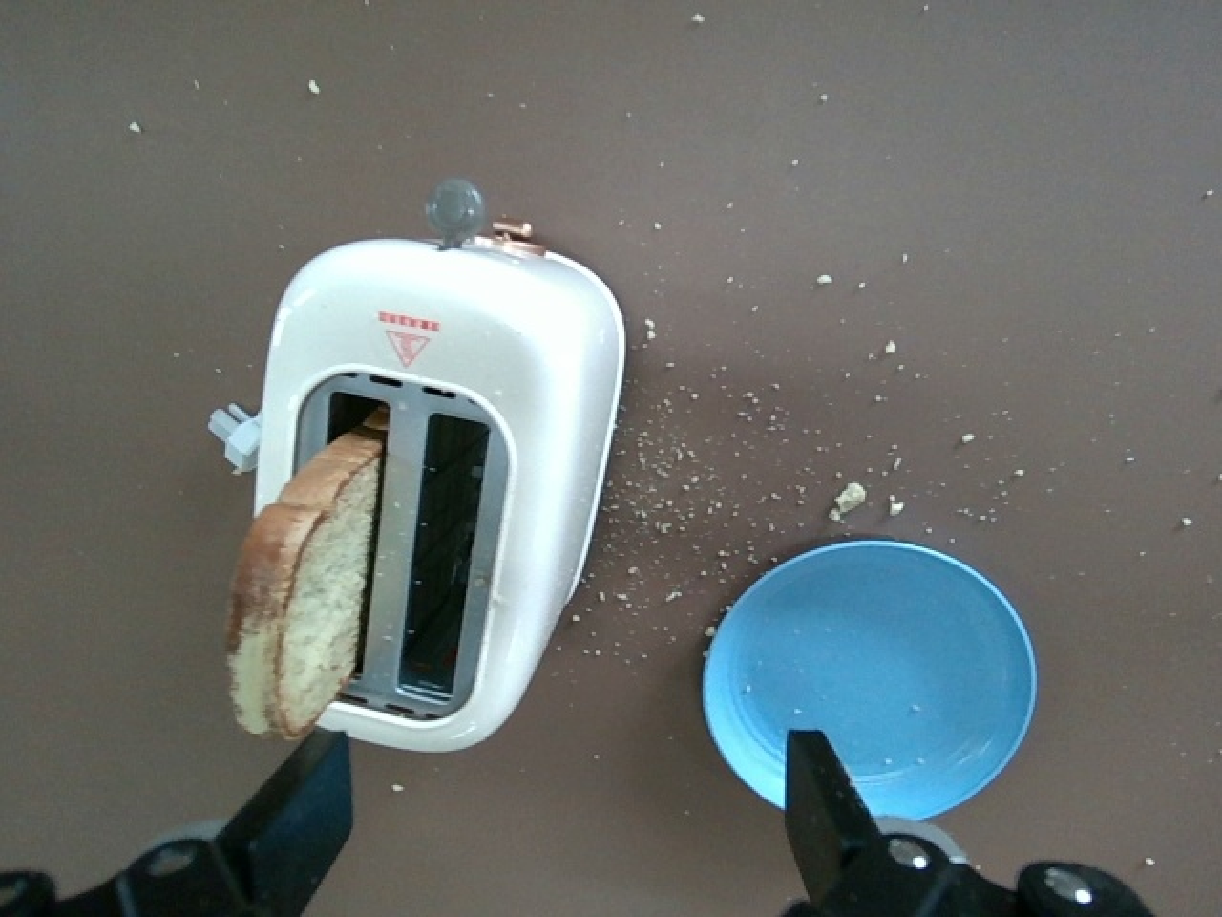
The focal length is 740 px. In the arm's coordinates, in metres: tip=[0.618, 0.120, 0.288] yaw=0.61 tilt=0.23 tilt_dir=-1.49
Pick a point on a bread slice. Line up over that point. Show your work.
Bread slice: pixel (302, 564)
Where the gripper would land: (658, 431)
Offset right in the picture ≈ -0.105 m
Offset up in the picture ≈ 0.006 m, after correcting for the viewing angle (in raw pixels, the point is below the landing spot)
Picture right, in the arm's axes = (cos(yaw), sin(yaw)) = (cos(0.61), sin(0.61)) = (0.820, 0.573)
Picture up, in the arm's axes = (-sin(yaw), cos(yaw)) = (-0.573, 0.820)
Move = offset right * picture right + offset up * picture up = -0.105 * (0.820, 0.573) + 0.006 * (-0.573, 0.820) = (-0.090, -0.055) m
Target = tip + move = (0.618, 0.120) + (-0.090, -0.055) = (0.528, 0.065) m
Length of the move = sqrt((-0.090)^2 + (-0.055)^2) = 0.105 m
Lined up before moving (within 0.02 m)? 0.105 >= 0.02, so no
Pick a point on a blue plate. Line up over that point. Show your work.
Blue plate: pixel (881, 644)
Where the gripper would land: (658, 431)
Offset right in the picture ≈ 0.139 m
Offset up in the picture ≈ -0.133 m
Picture right, in the arm's axes = (cos(yaw), sin(yaw)) = (cos(0.61), sin(0.61)) = (0.820, 0.573)
Picture up, in the arm's axes = (-sin(yaw), cos(yaw)) = (-0.573, 0.820)
Move = offset right * picture right + offset up * picture up = 0.139 * (0.820, 0.573) + (-0.133) * (-0.573, 0.820) = (0.190, -0.029) m
Target = tip + move = (0.618, 0.120) + (0.190, -0.029) = (0.808, 0.091) m
Length of the move = sqrt(0.190^2 + (-0.029)^2) = 0.192 m
Lined up before moving (within 0.02 m)? 0.192 >= 0.02, so no
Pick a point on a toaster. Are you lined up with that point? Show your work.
Toaster: pixel (485, 342)
Where the gripper would land: (658, 431)
Offset right in the picture ≈ -0.054 m
Offset up in the picture ≈ 0.073 m
Picture right, in the arm's axes = (cos(yaw), sin(yaw)) = (cos(0.61), sin(0.61)) = (0.820, 0.573)
Picture up, in the arm's axes = (-sin(yaw), cos(yaw)) = (-0.573, 0.820)
Move = offset right * picture right + offset up * picture up = -0.054 * (0.820, 0.573) + 0.073 * (-0.573, 0.820) = (-0.086, 0.029) m
Target = tip + move = (0.618, 0.120) + (-0.086, 0.029) = (0.532, 0.149) m
Length of the move = sqrt((-0.086)^2 + 0.029^2) = 0.091 m
Lined up (within 0.02 m)? 0.091 >= 0.02, so no
